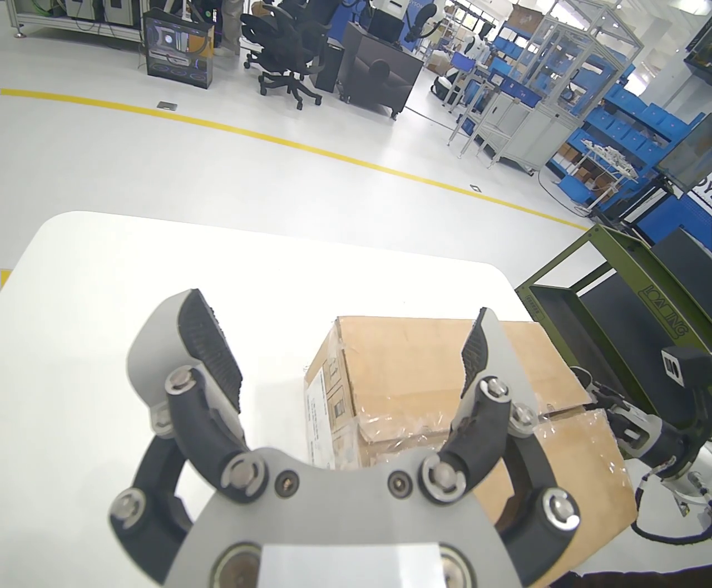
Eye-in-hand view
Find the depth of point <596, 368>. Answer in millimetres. I'd say 984 mm.
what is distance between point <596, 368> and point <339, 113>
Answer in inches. ~122.7 in
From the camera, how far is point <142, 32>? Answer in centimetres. 184.9 cm.
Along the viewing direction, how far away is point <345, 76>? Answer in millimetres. Looks like 3046 mm.
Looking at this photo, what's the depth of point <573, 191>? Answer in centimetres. 424.5 cm from the camera.
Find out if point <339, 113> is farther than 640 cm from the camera nope
